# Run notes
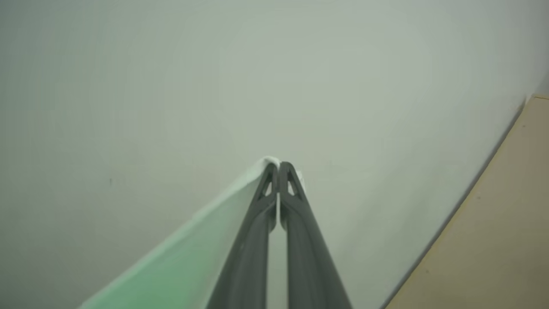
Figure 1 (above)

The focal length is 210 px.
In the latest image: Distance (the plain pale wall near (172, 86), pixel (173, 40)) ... 7.5 cm
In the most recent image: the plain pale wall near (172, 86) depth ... 35.7 cm
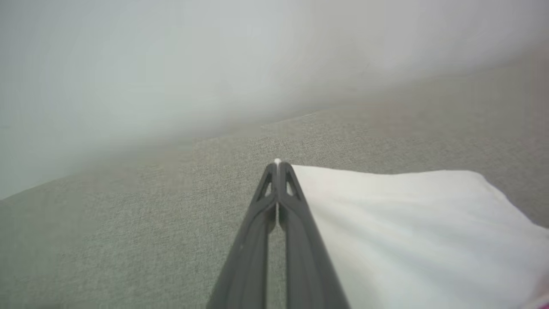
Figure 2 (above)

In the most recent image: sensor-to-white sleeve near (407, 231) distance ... 15.1 cm
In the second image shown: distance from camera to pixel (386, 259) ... 14.4 cm
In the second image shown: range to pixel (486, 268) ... 13.4 cm
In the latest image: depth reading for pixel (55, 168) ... 35.8 cm
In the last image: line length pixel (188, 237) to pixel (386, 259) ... 14.5 cm
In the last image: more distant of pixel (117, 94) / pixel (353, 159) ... Pixel (117, 94)
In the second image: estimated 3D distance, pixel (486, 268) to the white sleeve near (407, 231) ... 5.4 cm
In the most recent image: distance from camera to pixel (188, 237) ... 15.9 cm
